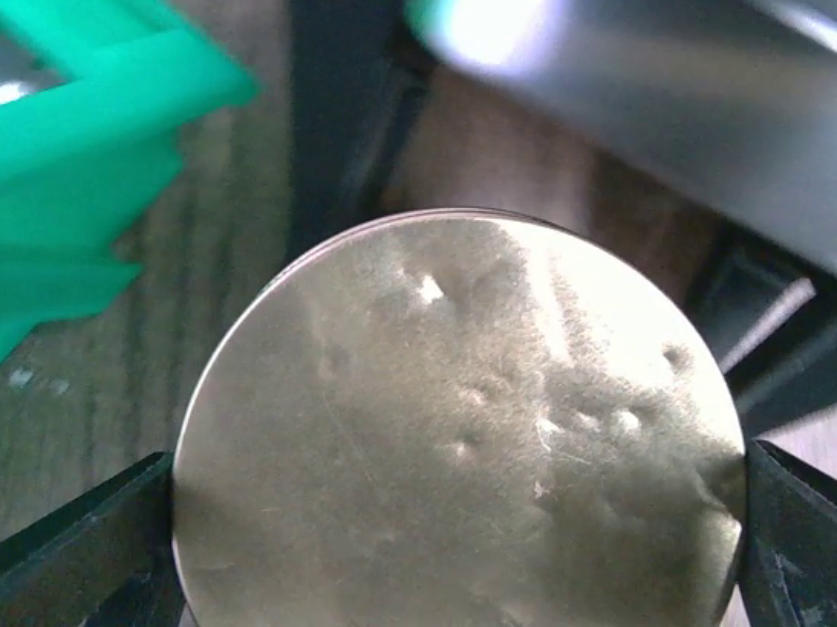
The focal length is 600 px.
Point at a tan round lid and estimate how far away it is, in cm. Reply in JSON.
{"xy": [459, 424], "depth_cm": 8.4}
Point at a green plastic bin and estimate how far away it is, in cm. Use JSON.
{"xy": [65, 161], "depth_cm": 8.7}
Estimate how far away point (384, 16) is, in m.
0.149
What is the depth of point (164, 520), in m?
0.085
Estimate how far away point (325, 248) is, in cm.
8.3
